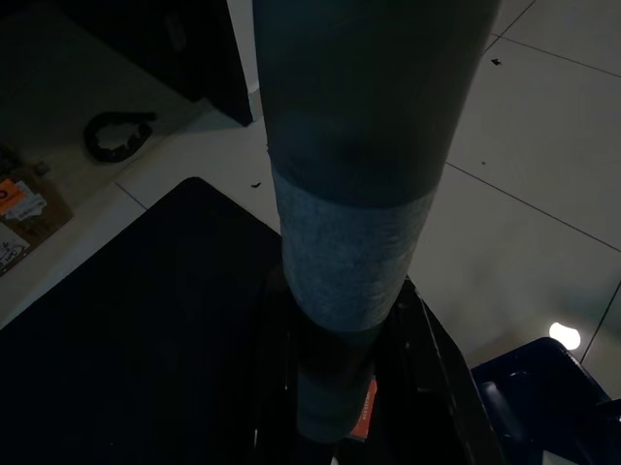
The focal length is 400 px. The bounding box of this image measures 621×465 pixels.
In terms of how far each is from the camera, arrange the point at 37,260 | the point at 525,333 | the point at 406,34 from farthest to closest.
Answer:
the point at 37,260 → the point at 525,333 → the point at 406,34

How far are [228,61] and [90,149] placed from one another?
0.476 meters

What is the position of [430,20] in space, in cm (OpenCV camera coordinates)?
(2.8, -4.8, 8.8)

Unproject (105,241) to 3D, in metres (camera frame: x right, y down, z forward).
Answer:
(-0.491, 0.025, 0.956)

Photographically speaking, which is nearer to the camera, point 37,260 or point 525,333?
point 525,333

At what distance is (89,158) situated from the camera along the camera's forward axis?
109.8cm

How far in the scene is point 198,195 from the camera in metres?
1.000

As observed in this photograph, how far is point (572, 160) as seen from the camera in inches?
36.75

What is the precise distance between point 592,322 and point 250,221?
75.4 cm

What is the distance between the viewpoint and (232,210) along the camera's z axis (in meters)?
0.966

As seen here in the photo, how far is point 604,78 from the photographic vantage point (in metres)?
1.048

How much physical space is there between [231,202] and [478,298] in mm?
609

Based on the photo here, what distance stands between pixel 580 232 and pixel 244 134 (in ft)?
2.829

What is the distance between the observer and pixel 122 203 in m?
1.008

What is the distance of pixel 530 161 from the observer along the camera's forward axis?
3.105ft

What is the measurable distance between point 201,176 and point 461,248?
0.665 meters

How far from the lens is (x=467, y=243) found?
865mm

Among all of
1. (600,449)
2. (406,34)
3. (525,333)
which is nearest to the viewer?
(406,34)

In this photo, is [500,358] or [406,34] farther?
[500,358]

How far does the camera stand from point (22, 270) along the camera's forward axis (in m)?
0.935

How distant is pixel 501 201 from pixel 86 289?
3.209 feet

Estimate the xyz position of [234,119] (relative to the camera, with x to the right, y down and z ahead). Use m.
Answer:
(-0.210, -0.322, 1.130)

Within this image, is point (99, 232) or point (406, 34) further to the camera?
point (99, 232)
